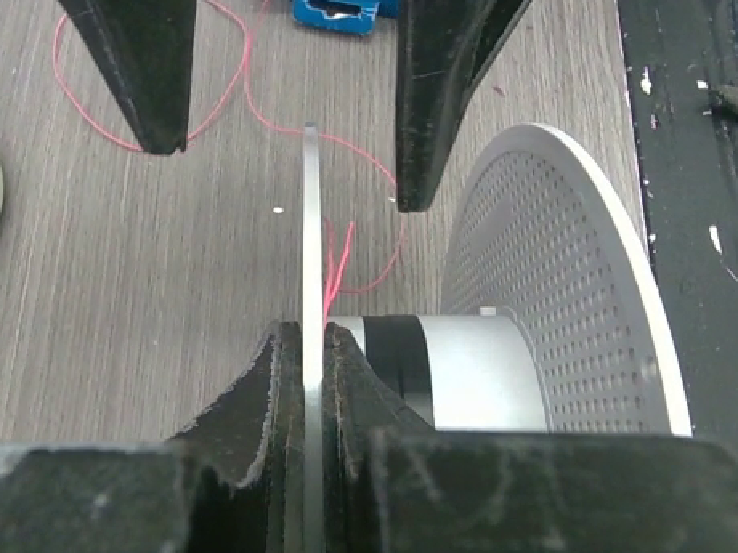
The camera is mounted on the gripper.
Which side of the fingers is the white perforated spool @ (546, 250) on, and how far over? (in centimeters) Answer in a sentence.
The lateral move that lines the hand up with the white perforated spool @ (546, 250) is 6.2 centimeters right.
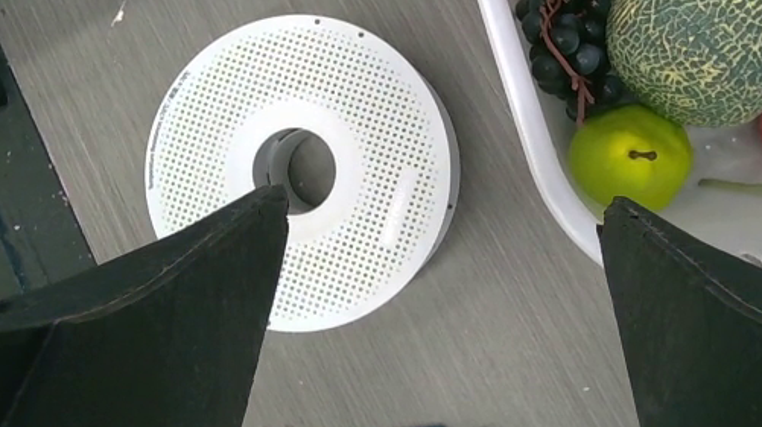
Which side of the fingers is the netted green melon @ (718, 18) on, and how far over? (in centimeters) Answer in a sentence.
The lateral move that lines the hand up with the netted green melon @ (718, 18) is 13.5 centimeters right.
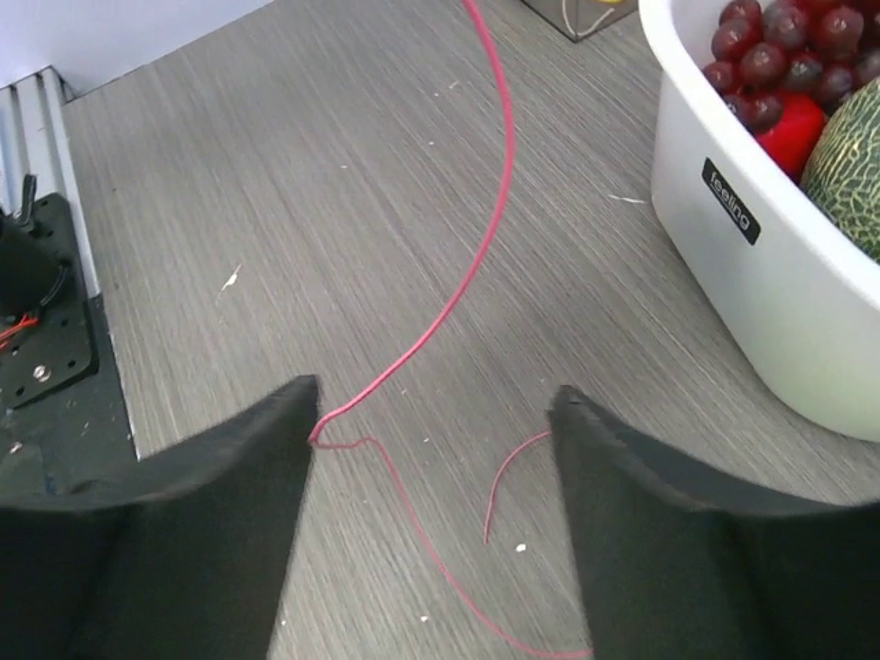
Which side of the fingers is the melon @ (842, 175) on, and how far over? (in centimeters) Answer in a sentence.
The lateral move that lines the hand up with the melon @ (842, 175) is 19.0 centimeters right.
